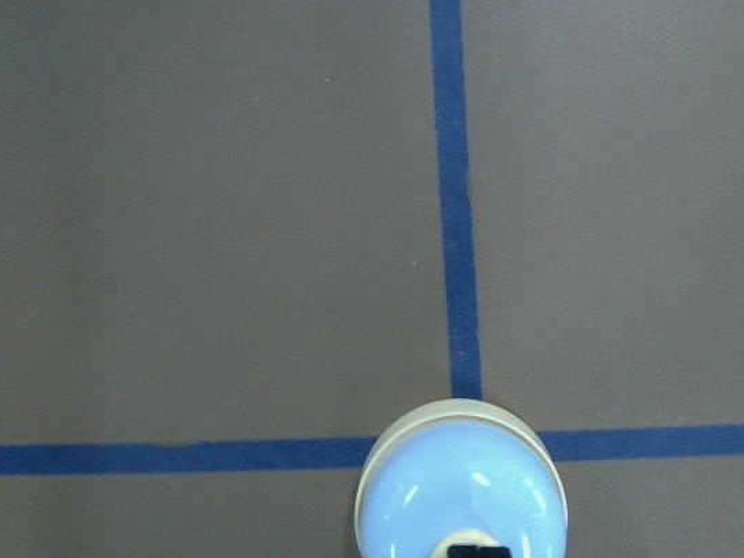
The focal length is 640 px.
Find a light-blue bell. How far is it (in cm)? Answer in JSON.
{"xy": [459, 495], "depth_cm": 16.8}
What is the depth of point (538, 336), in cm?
20.5
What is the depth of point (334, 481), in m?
0.206
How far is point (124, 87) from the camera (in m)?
0.207
